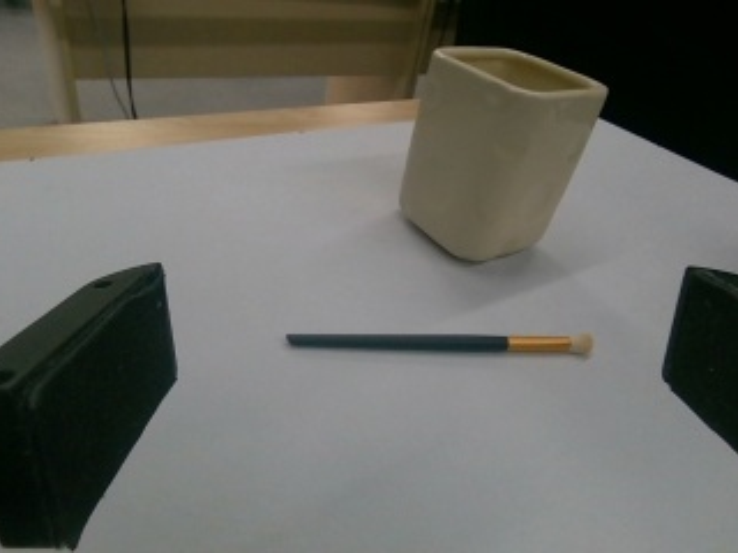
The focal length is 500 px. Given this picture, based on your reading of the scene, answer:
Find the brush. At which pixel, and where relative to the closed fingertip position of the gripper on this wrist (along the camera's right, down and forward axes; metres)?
[432,344], offset (0.022, 0.031, 0.135)

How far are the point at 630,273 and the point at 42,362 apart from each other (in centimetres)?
35.6

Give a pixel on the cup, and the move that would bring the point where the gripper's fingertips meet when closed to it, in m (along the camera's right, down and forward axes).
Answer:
(494, 150), offset (0.057, -0.068, 0.153)

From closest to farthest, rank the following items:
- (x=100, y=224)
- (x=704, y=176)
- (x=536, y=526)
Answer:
1. (x=536, y=526)
2. (x=100, y=224)
3. (x=704, y=176)

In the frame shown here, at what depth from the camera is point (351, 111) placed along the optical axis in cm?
55.0

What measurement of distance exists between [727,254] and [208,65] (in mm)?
1504

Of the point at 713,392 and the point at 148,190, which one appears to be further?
the point at 148,190

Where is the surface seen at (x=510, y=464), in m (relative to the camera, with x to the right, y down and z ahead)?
(0.058, 0.077, 0.205)

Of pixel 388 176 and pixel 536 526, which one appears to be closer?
pixel 536 526

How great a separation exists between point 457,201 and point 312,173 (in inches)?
5.06

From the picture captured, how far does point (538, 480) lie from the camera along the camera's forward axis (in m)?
0.201

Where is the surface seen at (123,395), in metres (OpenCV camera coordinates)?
(-0.037, 0.018, 0.075)

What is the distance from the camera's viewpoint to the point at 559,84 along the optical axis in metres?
0.301

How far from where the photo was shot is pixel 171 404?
199 mm

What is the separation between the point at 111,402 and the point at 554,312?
0.262 m

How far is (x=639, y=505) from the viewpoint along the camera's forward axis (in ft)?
0.657

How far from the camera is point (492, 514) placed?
0.186 m

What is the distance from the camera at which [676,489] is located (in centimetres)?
20.9

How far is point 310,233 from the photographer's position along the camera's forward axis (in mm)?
311
